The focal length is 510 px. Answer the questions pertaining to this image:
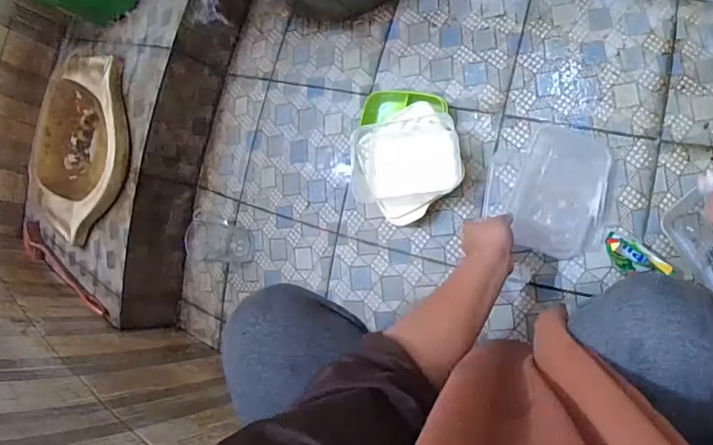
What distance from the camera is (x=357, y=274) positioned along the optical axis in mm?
882

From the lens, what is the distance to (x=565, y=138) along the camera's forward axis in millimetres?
697

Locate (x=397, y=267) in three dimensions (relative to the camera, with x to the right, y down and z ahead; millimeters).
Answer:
(66, 75, 846)

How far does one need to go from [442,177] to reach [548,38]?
0.296 metres

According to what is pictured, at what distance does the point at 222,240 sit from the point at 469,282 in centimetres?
65.7

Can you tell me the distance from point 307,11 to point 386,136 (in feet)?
1.296

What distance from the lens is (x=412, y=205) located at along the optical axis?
78.8 cm

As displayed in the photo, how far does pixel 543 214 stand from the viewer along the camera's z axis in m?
0.686

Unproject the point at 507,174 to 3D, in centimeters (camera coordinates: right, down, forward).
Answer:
(23.0, -7.3, 74.0)

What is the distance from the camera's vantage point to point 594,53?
690 mm

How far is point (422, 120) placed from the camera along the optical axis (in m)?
0.733

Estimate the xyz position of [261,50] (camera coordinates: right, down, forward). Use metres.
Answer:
(-0.222, -0.352, 1.040)

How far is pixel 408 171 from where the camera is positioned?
0.753 metres

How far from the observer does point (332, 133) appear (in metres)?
0.925

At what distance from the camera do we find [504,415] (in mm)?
320
